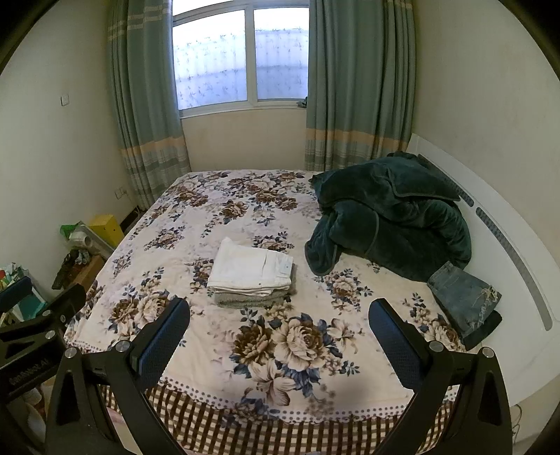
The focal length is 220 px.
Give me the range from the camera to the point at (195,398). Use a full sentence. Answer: Measured from the camera, the point at (195,398) is 47.4 centimeters away.
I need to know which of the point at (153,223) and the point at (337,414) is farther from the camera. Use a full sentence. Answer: Comparing how far the point at (153,223) and the point at (337,414) are from the camera, the farther is the point at (153,223).
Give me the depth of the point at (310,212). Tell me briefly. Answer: The point at (310,212) sits 120.2 centimeters from the camera.
